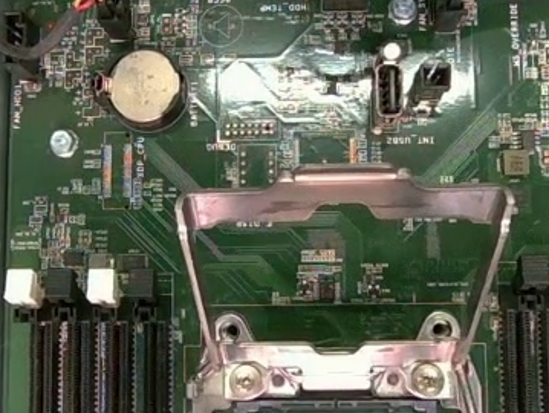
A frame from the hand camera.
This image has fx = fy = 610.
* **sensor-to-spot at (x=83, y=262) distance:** 17 cm
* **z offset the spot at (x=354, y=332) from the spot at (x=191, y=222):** 4 cm
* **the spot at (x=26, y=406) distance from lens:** 16 cm
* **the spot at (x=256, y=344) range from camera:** 16 cm
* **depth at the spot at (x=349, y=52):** 17 cm
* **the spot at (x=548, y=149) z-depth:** 16 cm
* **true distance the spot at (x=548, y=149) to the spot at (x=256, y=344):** 9 cm
